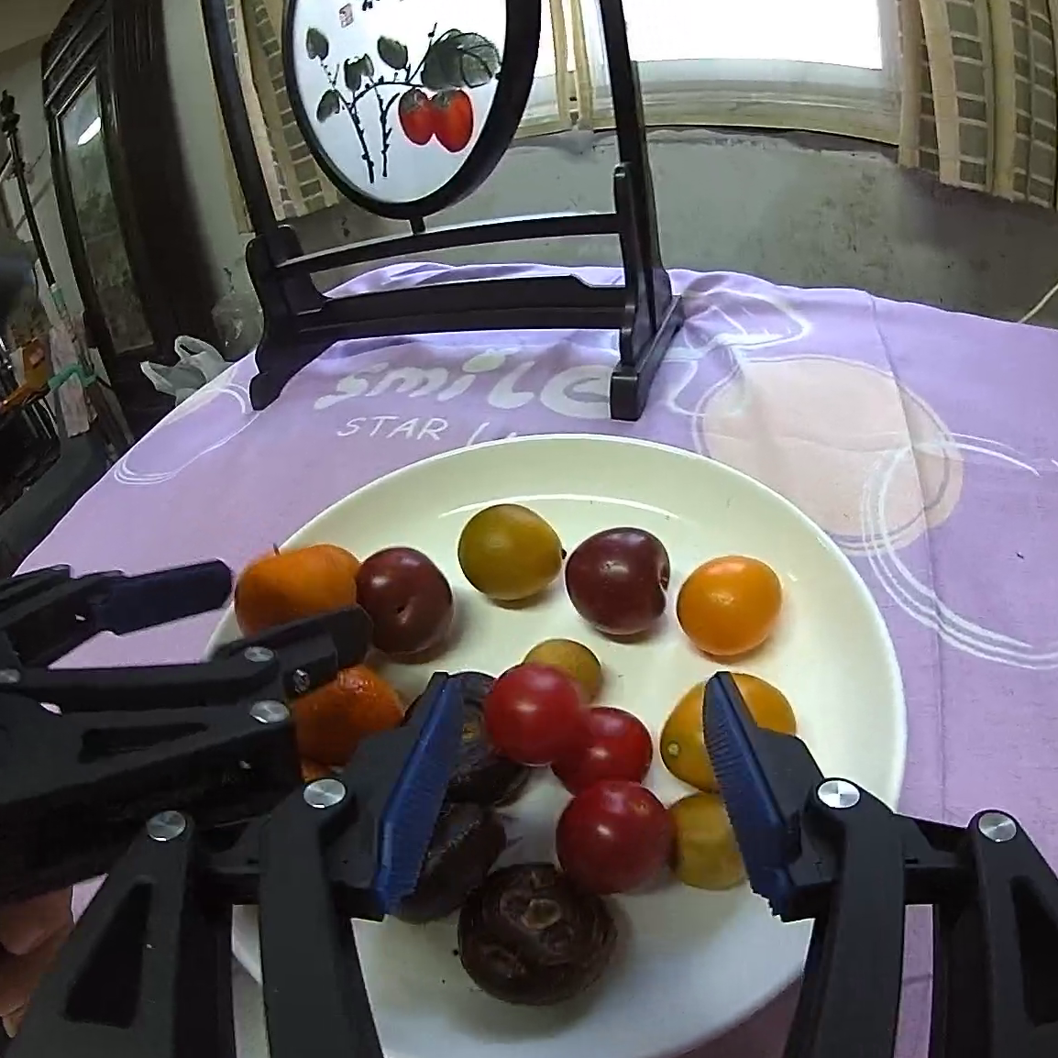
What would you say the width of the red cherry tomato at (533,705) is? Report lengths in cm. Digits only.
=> 2.6
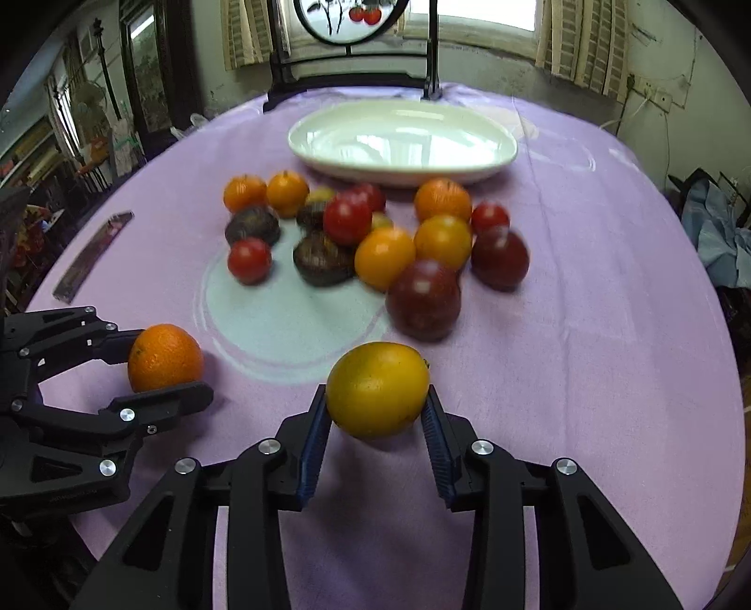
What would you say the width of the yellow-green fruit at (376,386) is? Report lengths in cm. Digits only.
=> 3.9
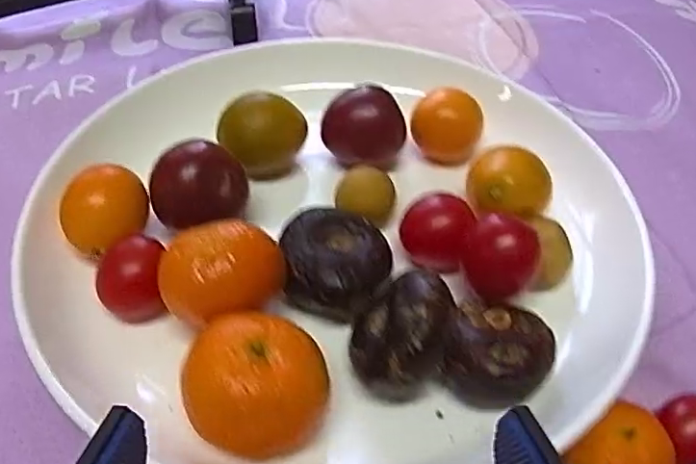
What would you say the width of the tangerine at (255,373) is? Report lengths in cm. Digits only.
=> 4.4
